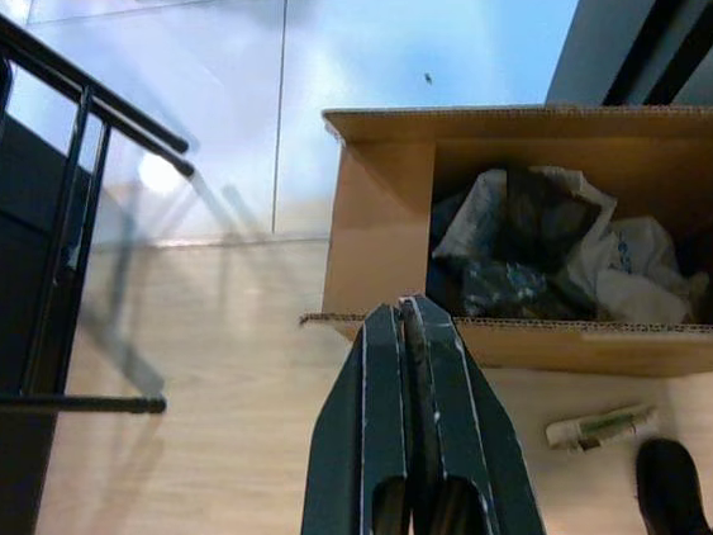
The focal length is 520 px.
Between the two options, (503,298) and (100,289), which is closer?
(503,298)

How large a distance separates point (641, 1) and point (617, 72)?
0.217ft

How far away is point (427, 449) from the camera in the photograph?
69 millimetres

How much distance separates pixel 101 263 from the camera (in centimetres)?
82.4

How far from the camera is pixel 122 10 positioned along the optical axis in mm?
957

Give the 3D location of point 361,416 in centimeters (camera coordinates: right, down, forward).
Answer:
(0.1, 2.1, 7.1)

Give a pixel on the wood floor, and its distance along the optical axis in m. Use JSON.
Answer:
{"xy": [213, 383], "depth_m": 0.746}

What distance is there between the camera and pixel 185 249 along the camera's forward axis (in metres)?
0.811

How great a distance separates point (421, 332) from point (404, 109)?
33.2 centimetres

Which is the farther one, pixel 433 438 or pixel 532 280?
pixel 532 280

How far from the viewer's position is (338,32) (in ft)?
2.880

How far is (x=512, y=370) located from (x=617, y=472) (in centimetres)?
17.6

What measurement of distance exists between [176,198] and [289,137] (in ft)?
0.681

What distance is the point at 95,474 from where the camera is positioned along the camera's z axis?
2.417ft

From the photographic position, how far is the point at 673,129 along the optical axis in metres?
0.383

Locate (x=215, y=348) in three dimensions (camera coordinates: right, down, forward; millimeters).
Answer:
(-207, 118, 760)

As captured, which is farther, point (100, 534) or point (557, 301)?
point (100, 534)

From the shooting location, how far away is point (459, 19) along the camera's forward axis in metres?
0.848
